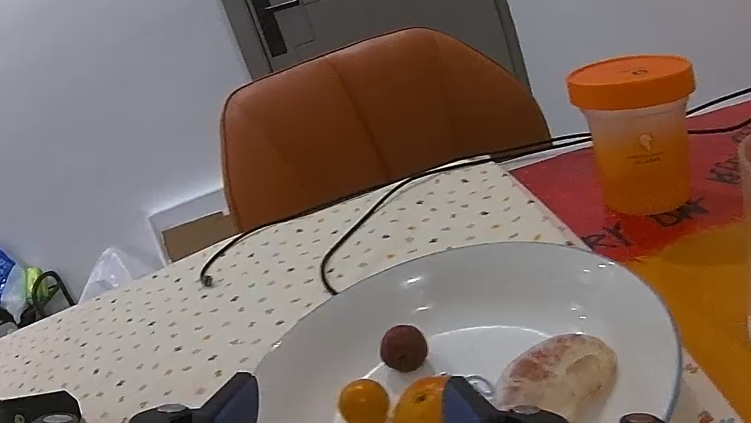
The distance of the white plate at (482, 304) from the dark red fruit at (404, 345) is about 2.3 inches.
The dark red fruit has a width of 1.0 inches.
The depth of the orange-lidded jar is 12.1 inches.
